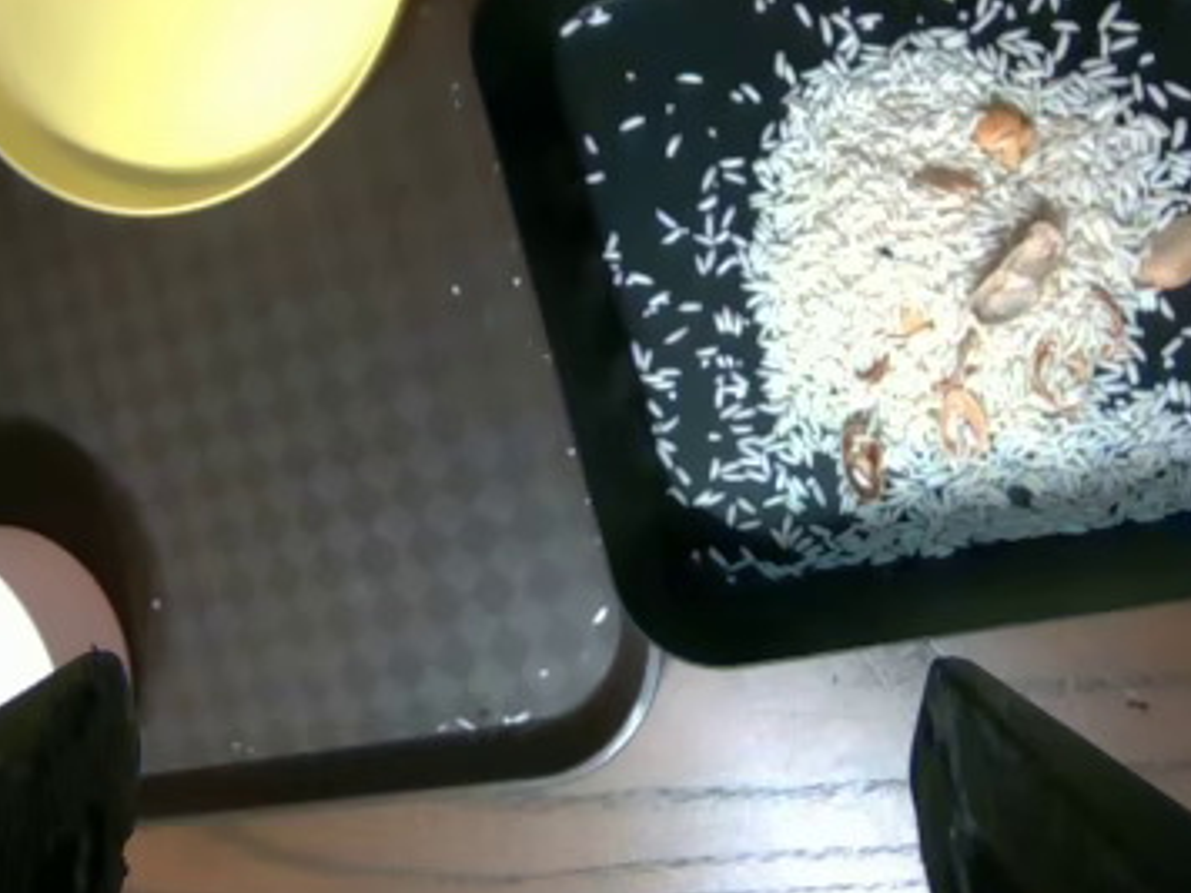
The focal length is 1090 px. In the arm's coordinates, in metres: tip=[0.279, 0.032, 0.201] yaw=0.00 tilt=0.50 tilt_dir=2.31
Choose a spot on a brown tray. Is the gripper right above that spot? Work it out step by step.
Brown tray: at (235, 389)
Where the gripper would land: (784, 433)
Offset right in the image: about -0.172 m
Offset up in the image: about 0.005 m
Image right, in the arm's axes = (cos(yaw), sin(yaw)) = (cos(0.00), sin(0.00)) = (1.000, 0.000)
Image up, in the arm's axes = (-sin(yaw), cos(yaw)) = (0.000, 1.000)
Move = offset right * image right + offset up * image up = -0.172 * (1.000, 0.000) + 0.005 * (0.000, 1.000) = (-0.172, 0.005) m
Goal = tip + move = (0.279, 0.032) + (-0.172, 0.005) = (0.107, 0.037) m
Distance to move = sqrt((-0.172)^2 + 0.005^2) = 0.172 m
Lined up (within 0.02 m)? 0.172 >= 0.02, so no
